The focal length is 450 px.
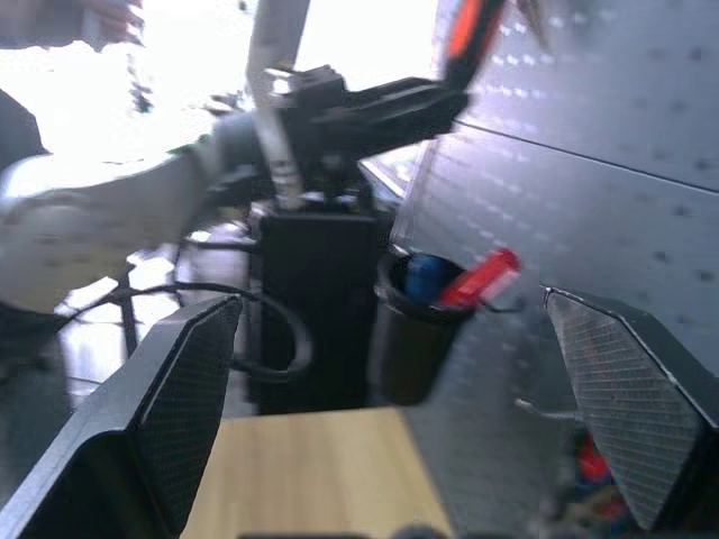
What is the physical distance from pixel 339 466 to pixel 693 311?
44.0 cm

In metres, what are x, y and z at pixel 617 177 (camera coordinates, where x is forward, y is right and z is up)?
(0.272, 0.163, 0.056)

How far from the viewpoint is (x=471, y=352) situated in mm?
445

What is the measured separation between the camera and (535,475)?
34.9 cm

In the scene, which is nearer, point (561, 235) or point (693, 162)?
point (693, 162)

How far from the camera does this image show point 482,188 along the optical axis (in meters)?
0.431

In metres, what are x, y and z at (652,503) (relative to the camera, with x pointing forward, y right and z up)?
(0.069, 0.047, -0.037)

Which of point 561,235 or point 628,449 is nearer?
point 628,449

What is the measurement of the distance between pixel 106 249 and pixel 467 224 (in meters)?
0.341

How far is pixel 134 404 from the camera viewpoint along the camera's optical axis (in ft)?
0.205

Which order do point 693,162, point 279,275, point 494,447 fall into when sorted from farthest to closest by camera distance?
point 279,275
point 494,447
point 693,162

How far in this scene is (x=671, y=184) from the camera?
23.7cm

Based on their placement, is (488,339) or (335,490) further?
(335,490)

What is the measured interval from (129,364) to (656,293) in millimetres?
272

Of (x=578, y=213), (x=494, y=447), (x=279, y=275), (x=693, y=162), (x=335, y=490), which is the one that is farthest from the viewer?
(x=279, y=275)

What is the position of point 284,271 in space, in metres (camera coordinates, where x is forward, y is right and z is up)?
(0.844, -0.131, -0.004)

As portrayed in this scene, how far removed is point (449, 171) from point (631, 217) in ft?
0.854

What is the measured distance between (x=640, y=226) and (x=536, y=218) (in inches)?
3.83

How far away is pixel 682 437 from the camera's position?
0.206 feet

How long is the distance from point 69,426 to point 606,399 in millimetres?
89

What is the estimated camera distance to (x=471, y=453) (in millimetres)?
444

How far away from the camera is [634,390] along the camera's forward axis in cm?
7.4

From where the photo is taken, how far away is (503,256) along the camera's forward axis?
34.6 cm
